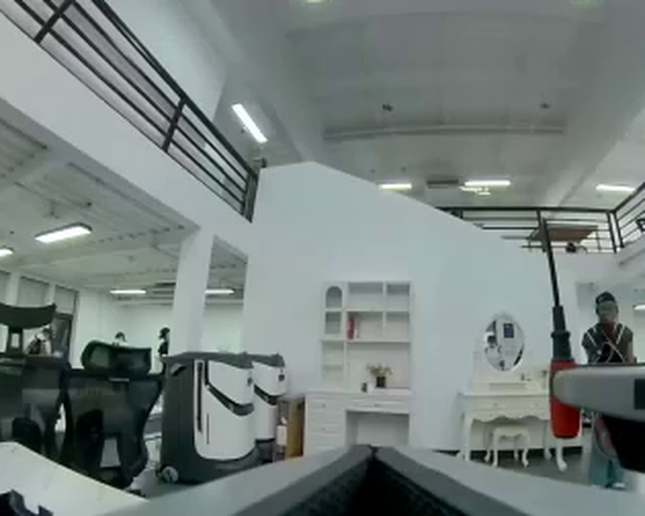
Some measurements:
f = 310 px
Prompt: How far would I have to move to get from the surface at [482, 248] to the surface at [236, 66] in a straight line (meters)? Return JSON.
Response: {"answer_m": 4.11}

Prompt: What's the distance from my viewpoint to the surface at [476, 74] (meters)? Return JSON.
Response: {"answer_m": 4.60}

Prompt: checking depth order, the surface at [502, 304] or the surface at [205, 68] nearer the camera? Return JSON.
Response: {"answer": "surface at [502, 304]"}

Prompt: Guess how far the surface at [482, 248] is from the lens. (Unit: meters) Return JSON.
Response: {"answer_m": 3.09}

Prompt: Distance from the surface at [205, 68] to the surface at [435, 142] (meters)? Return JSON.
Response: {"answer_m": 4.66}

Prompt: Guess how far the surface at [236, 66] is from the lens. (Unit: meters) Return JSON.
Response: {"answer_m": 4.16}

